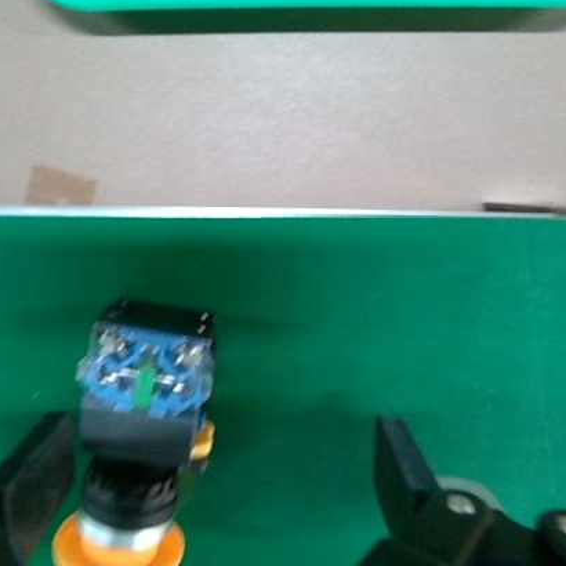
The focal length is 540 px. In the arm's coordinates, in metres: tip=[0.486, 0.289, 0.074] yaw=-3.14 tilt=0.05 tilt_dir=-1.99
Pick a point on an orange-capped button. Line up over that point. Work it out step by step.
Orange-capped button: pixel (144, 407)
Spot straight below the gripper: (230, 417)
Error right in the image ≈ -0.020 m
Error up in the image ≈ 0.020 m
Image right, in the arm's axes = (cos(yaw), sin(yaw)) = (cos(-3.14), sin(-3.14)) = (-1.000, -0.002)
Image up, in the arm's axes = (-sin(yaw), cos(yaw)) = (0.002, -1.000)
Move = error right × image right + error up × image up = -0.020 × (-1.000, -0.002) + 0.020 × (0.002, -1.000) = (0.020, -0.020) m
Target = tip + move = (0.486, 0.289) + (0.020, -0.020) = (0.506, 0.269) m
Length of the move = √(0.020² + (-0.020)²) = 0.028 m
Lined up before moving (within 0.02 m)? 0.028 ≥ 0.02, so no
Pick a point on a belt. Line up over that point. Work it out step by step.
Belt: pixel (441, 319)
Spot straight below the gripper: (230, 417)
Error right in the image ≈ 0.069 m
Error up in the image ≈ 0.032 m
Image right, in the arm's axes = (cos(yaw), sin(yaw)) = (cos(-3.14), sin(-3.14)) = (-1.000, -0.002)
Image up, in the arm's axes = (-sin(yaw), cos(yaw)) = (0.002, -1.000)
Move = error right × image right + error up × image up = 0.069 × (-1.000, -0.002) + 0.032 × (0.002, -1.000) = (-0.069, -0.032) m
Target = tip + move = (0.486, 0.289) + (-0.069, -0.032) = (0.417, 0.257) m
Length of the move = √((-0.069)² + (-0.032)²) = 0.076 m
Lined up before moving (within 0.02 m)? 0.076 ≥ 0.02, so no
